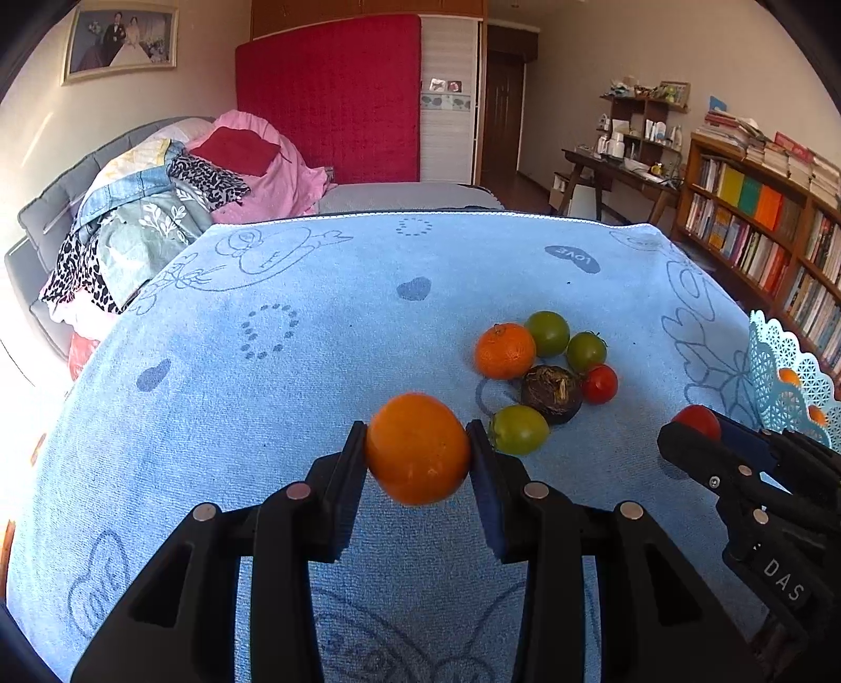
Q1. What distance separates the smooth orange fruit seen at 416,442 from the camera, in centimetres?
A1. 10.0 cm.

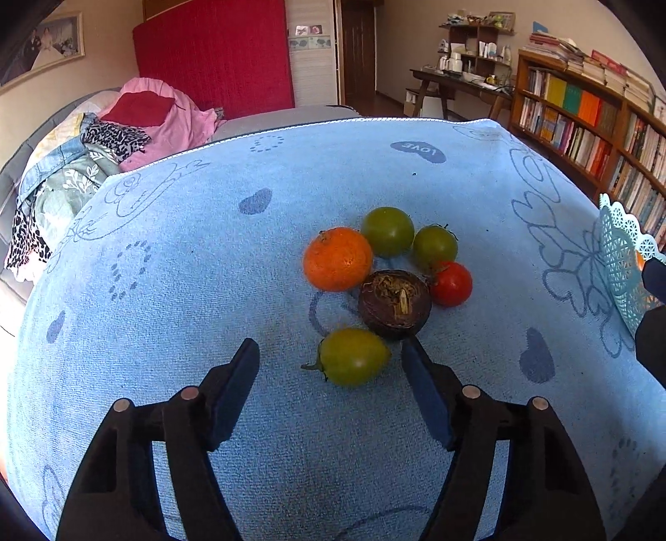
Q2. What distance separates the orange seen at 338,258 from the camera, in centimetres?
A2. 13.4 cm.

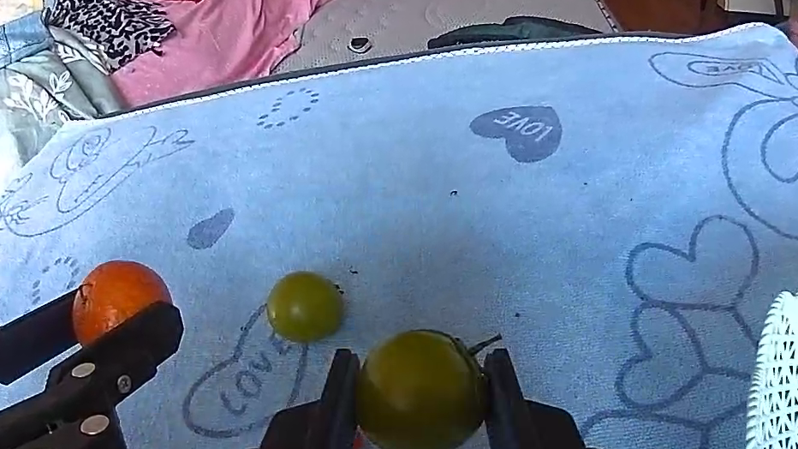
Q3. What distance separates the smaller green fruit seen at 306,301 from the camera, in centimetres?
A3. 23.2 cm.

